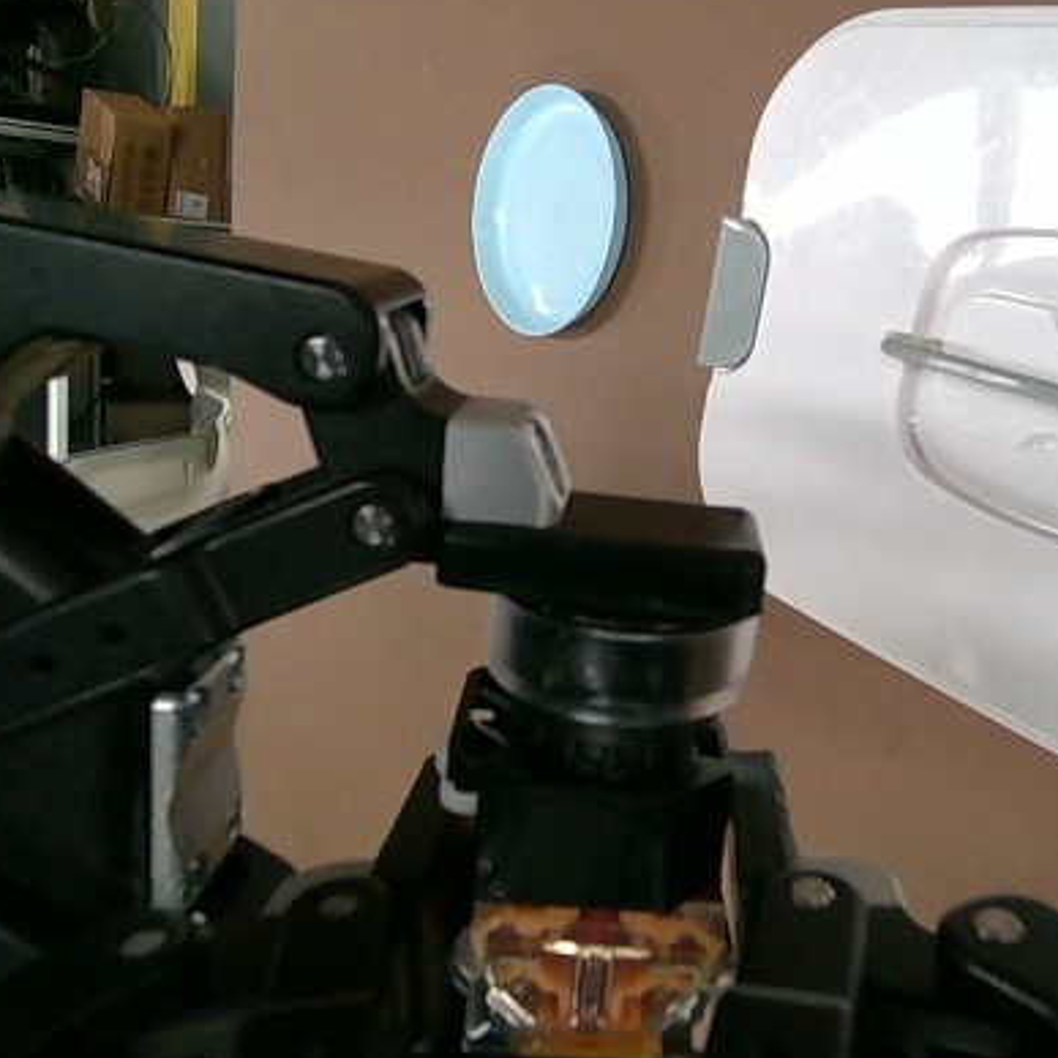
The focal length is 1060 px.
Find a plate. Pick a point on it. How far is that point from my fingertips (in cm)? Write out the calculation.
Where the fingertips would meet: at (599, 808), depth ~ 16.4 cm
Plate: at (549, 189), depth ~ 76.8 cm
Forward = object depth - fingertip depth = 76.8 - 16.4 = 60.4 cm
Right of the fingertips ~ -7.6 cm
Down from the fingertips ~ -23.1 cm
Total distance = sqrt(forward**2 + right**2 + down**2) = sqrt(60.4**2 + (-7.6)**2 + (-23.1)**2) = 65.1 cm
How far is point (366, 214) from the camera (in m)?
1.01
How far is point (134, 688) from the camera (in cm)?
12.3
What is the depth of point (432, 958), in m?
0.13
